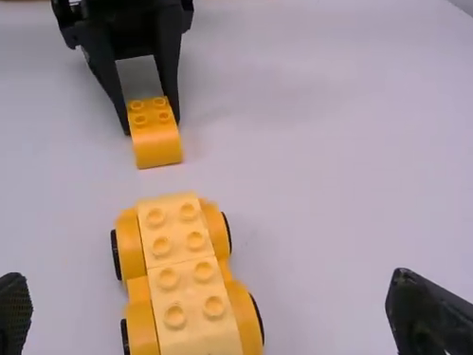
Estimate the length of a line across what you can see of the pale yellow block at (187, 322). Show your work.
Real size ≈ 3.2 cm
Endpoints: (157, 328), (234, 315)
Size in the image = √((234 − 157)² + (328 − 315)²) = 78 px
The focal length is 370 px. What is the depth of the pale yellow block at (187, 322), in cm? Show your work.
Distance = focal length × real size / size in the image = 370 × 3.2 / 78 = 15.2 cm
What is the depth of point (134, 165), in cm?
25.7
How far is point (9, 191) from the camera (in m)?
0.237
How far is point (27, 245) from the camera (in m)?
0.212
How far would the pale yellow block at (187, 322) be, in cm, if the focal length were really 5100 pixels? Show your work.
Distance = focal length × real size / size in the image = 5100 × 3.2 / 78 = 209.2 cm
